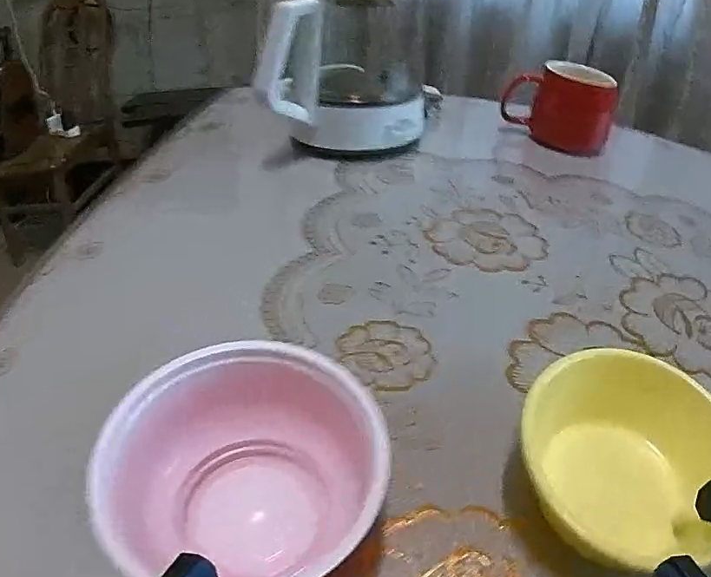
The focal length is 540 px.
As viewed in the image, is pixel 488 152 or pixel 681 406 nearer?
pixel 681 406

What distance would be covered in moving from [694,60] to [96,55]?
80.99 inches

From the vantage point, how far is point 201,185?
0.466 m

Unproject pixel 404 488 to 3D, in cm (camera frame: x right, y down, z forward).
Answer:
(2.2, 9.1, 23.1)

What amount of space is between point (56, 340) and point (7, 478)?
10.5 cm

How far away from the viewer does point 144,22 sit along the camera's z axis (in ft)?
5.690

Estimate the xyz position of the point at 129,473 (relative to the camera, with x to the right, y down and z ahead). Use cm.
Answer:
(-9.3, 6.9, 19.2)

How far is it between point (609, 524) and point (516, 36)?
5.218 feet

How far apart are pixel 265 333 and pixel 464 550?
170mm

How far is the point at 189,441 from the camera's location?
0.736 feet

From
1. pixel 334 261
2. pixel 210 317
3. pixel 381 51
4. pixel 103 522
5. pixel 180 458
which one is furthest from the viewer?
pixel 381 51

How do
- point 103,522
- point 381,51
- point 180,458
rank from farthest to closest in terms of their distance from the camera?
point 381,51 > point 180,458 > point 103,522

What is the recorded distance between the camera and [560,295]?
0.342 m

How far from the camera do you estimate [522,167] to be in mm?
494

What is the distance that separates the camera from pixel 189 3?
1674 millimetres

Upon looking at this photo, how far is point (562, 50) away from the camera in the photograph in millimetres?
1465

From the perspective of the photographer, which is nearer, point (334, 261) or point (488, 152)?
point (334, 261)

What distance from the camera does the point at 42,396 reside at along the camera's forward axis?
0.278 metres

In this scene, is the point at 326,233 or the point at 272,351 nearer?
the point at 272,351

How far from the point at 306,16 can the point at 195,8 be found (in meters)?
1.603

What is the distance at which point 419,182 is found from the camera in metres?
0.460

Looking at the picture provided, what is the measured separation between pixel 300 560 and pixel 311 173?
0.349 meters

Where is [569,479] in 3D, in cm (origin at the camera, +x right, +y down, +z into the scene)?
(10.2, 8.9, 22.6)
